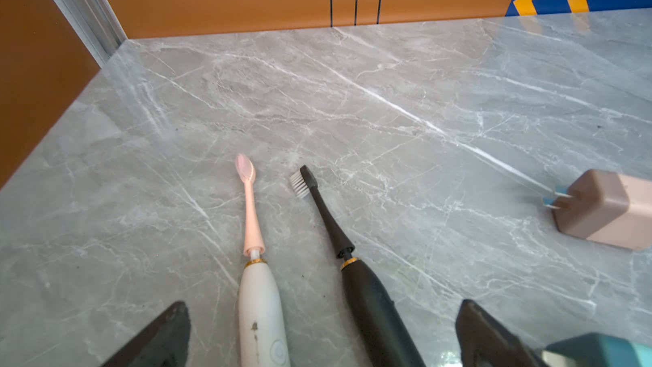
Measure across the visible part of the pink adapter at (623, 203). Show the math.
True span ≈ 4.4 cm
Edges: (614, 245), (630, 176)
Span in the image = sqrt((630 - 614)^2 + (245 - 176)^2) = 71 px
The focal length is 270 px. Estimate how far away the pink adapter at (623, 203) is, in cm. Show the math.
Depth = focal length * true span / span in the image = 270 * 4.4 / 71 = 16.7 cm
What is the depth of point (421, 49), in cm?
34.2
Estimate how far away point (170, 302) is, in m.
0.17
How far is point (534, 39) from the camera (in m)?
0.35
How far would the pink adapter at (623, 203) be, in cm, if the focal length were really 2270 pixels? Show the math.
Depth = focal length * true span / span in the image = 2270 * 4.4 / 71 = 140.7 cm
